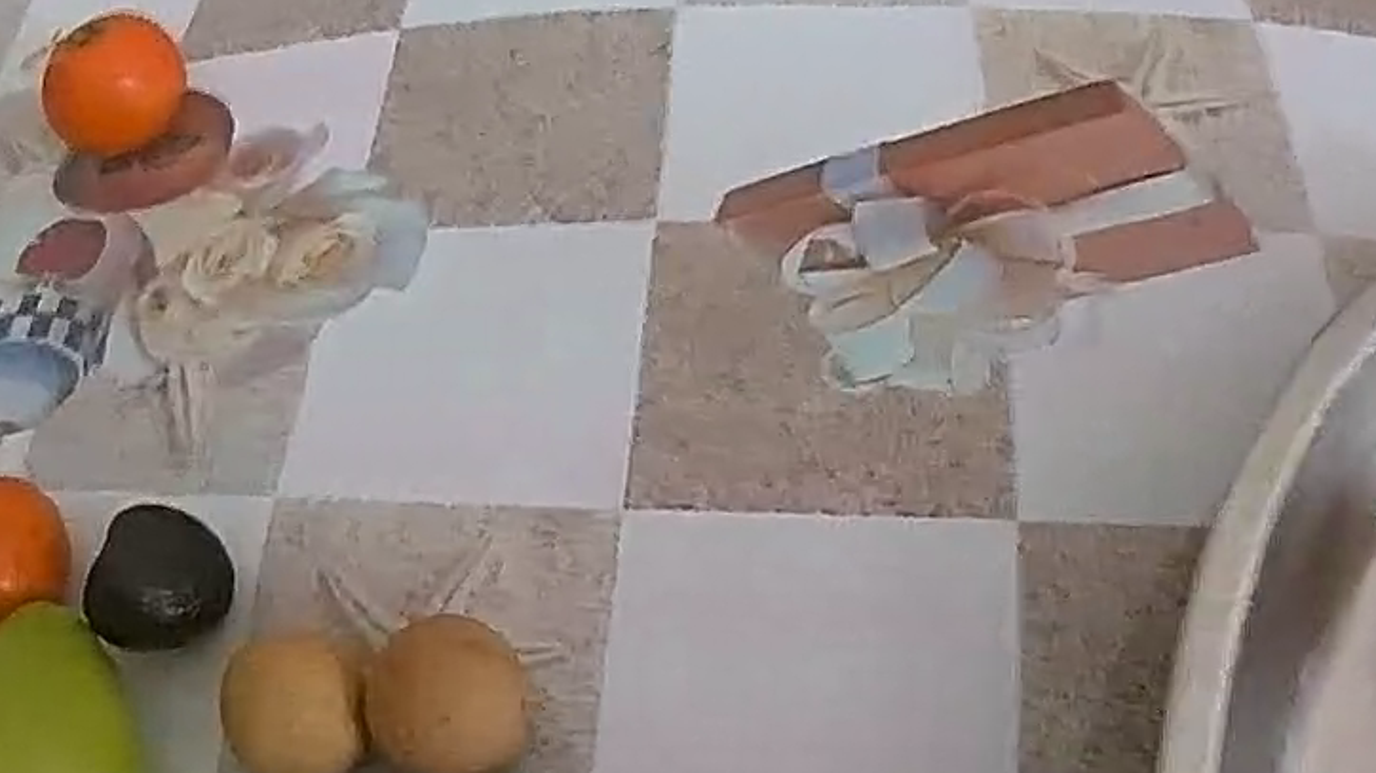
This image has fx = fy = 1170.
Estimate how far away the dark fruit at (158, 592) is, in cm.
20.8
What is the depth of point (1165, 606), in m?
0.173
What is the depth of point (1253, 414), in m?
0.182
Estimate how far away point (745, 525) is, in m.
0.195
